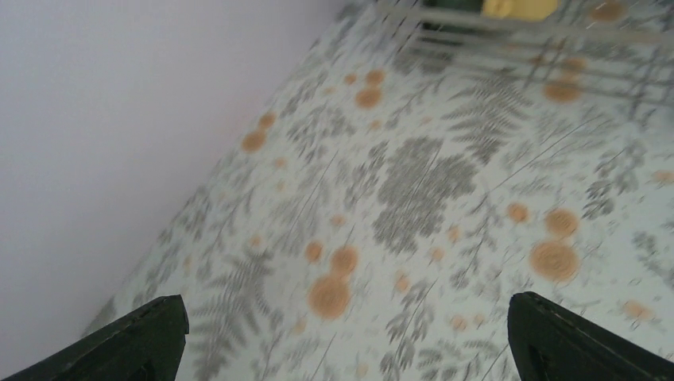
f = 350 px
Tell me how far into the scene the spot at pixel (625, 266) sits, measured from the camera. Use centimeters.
I'd estimate 30.0 cm.
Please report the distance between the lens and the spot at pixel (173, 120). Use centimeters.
The depth is 43.8 cm.
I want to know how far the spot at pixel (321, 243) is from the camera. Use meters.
Its depth is about 0.398 m.
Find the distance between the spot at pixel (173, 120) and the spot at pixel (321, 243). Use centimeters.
It's about 24.7 cm.
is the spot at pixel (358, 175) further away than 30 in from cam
no
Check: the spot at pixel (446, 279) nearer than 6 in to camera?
no
